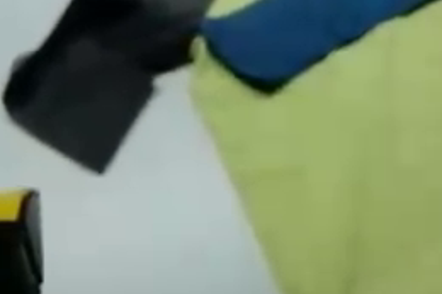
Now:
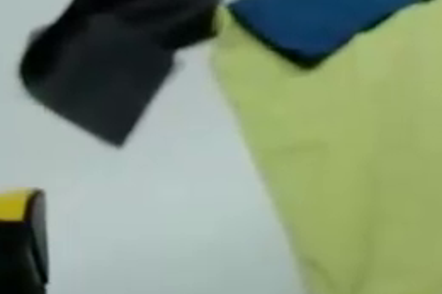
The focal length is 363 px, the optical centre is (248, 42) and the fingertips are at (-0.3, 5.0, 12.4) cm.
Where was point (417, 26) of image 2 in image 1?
[397, 40]
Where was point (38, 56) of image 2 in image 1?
[21, 83]
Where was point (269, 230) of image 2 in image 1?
[249, 255]
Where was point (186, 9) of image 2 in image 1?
[165, 32]
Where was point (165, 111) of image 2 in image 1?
[145, 136]
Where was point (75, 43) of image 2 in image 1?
[56, 70]
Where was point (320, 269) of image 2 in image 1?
[302, 293]
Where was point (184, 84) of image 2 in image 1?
[163, 109]
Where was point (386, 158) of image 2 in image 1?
[367, 177]
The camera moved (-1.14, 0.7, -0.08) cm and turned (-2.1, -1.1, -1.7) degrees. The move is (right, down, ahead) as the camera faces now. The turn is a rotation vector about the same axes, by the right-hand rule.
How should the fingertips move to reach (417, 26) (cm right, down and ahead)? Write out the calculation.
Same point in image 1: (397, 40)
Lens distortion: too large to triangulate
Estimated depth ≈ 29.7 cm
Right of the camera ≈ 15.0 cm
Down from the camera ≈ -1.5 cm
Offset = (right, down, depth) - fingertips = (15.0, -1.5, 29.7) - (-0.3, 5.0, 12.4) = (15.3, -6.5, 17.3) cm
Between the fingers? no
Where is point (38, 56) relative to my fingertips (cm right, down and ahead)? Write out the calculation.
Same point in image 1: (21, 83)
Lens distortion: too large to triangulate
Estimated depth ≈ 25.8 cm
Right of the camera ≈ -17.0 cm
Down from the camera ≈ 1.2 cm
Offset = (right, down, depth) - fingertips = (-17.0, 1.2, 25.8) - (-0.3, 5.0, 12.4) = (-16.7, -3.8, 13.4) cm
Between the fingers? no
